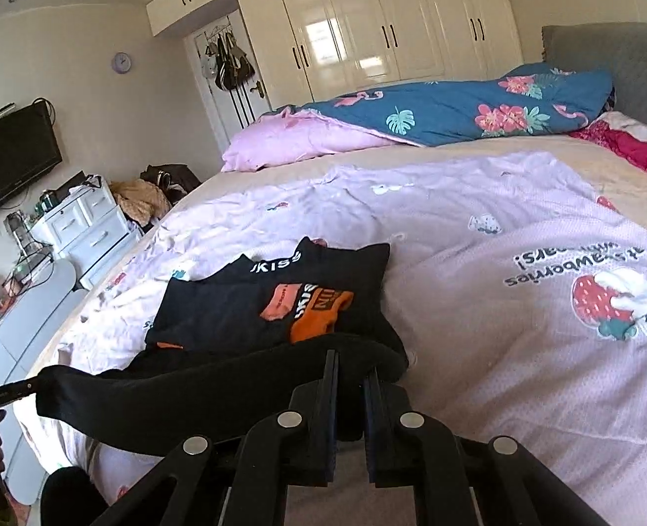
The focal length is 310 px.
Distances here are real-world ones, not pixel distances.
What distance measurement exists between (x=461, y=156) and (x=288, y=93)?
7.346 ft

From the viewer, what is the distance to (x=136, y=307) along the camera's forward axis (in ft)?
1.796

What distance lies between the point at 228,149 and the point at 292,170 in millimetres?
456

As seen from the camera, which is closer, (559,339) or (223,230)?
(559,339)

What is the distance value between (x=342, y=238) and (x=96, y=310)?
633 mm

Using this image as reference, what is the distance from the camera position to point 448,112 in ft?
3.000

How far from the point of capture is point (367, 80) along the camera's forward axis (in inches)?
92.30

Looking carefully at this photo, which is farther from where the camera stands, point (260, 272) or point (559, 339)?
point (260, 272)

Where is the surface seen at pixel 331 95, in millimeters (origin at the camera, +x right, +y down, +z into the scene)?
(46, -1525, 2470)

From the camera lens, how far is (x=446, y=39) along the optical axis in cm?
195.6

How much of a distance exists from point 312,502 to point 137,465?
0.202 metres

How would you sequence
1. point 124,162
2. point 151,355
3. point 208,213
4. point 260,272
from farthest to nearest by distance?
point 124,162 > point 208,213 > point 260,272 > point 151,355

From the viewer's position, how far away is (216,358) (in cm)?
34.8

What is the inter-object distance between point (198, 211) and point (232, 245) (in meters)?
0.295

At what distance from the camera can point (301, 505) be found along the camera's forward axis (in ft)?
0.582

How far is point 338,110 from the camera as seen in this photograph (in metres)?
1.197

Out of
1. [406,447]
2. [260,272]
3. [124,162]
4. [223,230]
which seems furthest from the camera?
[124,162]

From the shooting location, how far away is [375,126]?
42.58 inches

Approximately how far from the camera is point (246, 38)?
245.6 centimetres

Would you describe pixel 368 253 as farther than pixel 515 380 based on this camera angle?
Yes

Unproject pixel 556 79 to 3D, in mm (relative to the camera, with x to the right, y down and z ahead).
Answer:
(910, -777, 784)

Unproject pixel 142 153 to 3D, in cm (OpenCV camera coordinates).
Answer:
(-163.7, -100.2, 225.9)

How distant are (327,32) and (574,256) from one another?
2723mm
